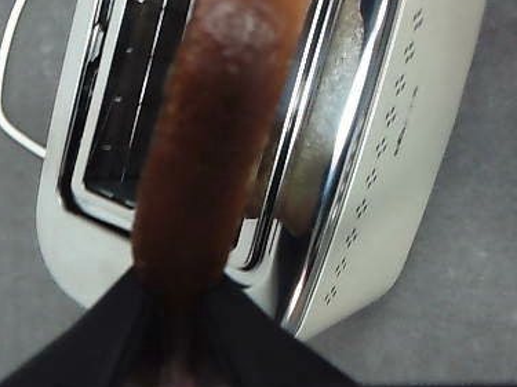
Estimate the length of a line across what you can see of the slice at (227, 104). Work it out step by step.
Physical size ~ 1.7 cm
Opposite edges: (164, 84), (273, 119)
Size in pixels = sqrt((273 - 164)**2 + (119 - 84)**2) = 114 px
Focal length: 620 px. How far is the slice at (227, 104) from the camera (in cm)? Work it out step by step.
Distance = focal length * physical size / size in pixels = 620 * 1.7 / 114 = 9.2 cm
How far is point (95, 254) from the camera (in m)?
0.302
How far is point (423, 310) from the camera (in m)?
0.392
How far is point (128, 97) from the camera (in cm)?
32.3
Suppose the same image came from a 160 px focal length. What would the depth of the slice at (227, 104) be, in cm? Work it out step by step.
Distance = focal length * physical size / size in pixels = 160 * 1.7 / 114 = 2.4 cm
